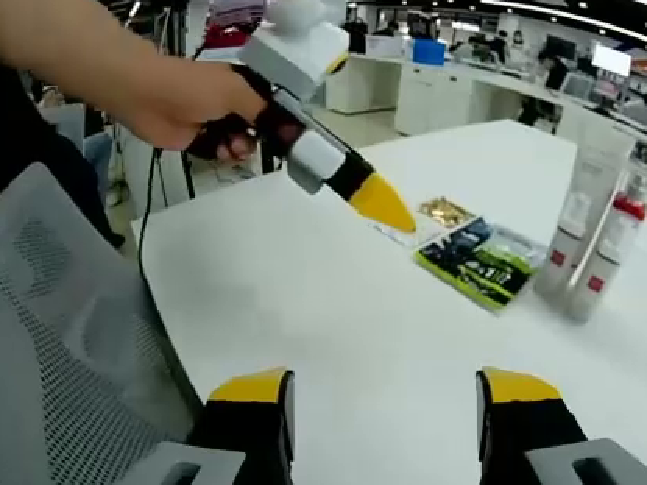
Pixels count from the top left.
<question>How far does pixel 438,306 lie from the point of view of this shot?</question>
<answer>300 mm.</answer>
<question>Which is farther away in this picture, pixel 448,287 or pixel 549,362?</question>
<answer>Pixel 448,287.</answer>
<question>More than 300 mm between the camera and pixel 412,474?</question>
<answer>No.</answer>
